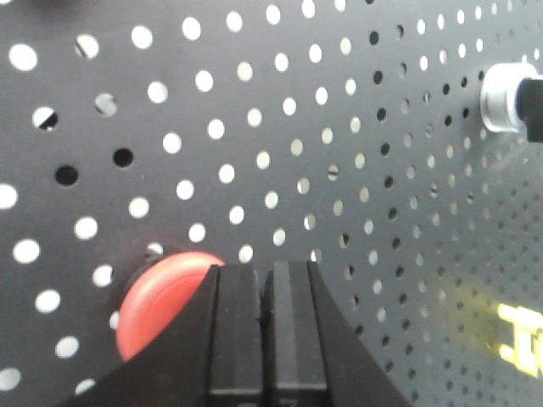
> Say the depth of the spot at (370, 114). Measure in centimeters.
18.0 centimeters
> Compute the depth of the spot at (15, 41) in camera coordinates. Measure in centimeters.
11.0 centimeters
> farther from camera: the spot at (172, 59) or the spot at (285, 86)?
The spot at (285, 86)
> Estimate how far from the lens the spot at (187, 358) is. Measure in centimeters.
7.2 centimeters
